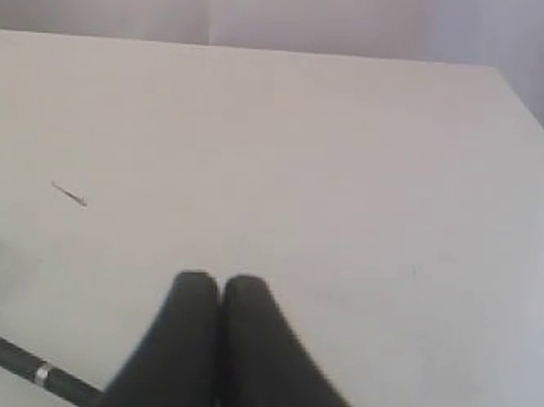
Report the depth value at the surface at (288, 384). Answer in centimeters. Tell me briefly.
The distance from the camera to the surface at (288, 384) is 8.6 cm.
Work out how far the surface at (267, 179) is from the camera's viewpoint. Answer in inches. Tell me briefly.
The range from the camera to the surface at (267, 179) is 21.7 in.
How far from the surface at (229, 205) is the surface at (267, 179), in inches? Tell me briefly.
The Euclidean distance from the surface at (267, 179) to the surface at (229, 205) measures 1.7 in.
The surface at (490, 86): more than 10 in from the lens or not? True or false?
true
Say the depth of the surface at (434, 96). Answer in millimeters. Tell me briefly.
From the lens, the surface at (434, 96) is about 691 mm away.
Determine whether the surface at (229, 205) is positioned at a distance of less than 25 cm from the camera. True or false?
false
